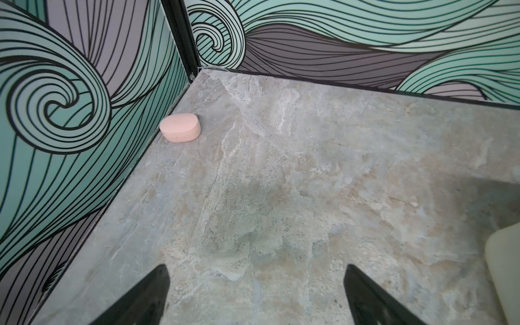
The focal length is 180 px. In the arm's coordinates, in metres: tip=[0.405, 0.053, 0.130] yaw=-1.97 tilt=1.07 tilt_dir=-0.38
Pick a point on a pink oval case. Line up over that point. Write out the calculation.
Pink oval case: at (180, 128)
Spot straight below the gripper: (260, 284)
Gap right in the image ≈ -0.119 m
Gap up in the image ≈ 0.191 m
Image right, in the arm's axes = (cos(yaw), sin(yaw)) = (cos(-1.97), sin(-1.97)) = (-0.389, -0.921)
Image up, in the arm's axes = (-sin(yaw), cos(yaw)) = (0.921, -0.389)
Move = gap right × image right + gap up × image up = -0.119 × (-0.389, -0.921) + 0.191 × (0.921, -0.389) = (0.222, 0.035) m
New position = tip + move = (0.405, 0.053) + (0.222, 0.035) = (0.627, 0.088) m
Distance to move = √(0.222² + 0.035²) = 0.225 m
Lined up before moving (within 0.02 m)? 0.225 ≥ 0.02, so no
